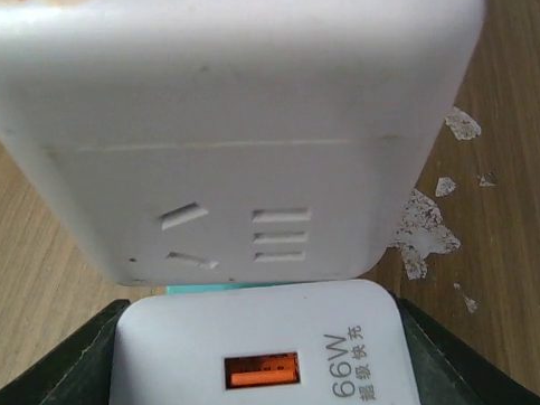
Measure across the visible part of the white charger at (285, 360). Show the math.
True size ~ 4.9 cm
Edges: (114, 360), (409, 360)
Apparent size = 409 - 114 = 295 px
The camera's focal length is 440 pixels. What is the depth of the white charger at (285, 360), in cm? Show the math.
Depth = focal length * true size / apparent size = 440 * 4.9 / 295 = 7.3 cm
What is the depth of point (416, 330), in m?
0.07
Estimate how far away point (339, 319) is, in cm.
7.5
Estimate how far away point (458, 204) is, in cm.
17.4
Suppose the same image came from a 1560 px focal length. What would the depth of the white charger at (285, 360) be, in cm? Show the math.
Depth = focal length * true size / apparent size = 1560 * 4.9 / 295 = 25.9 cm
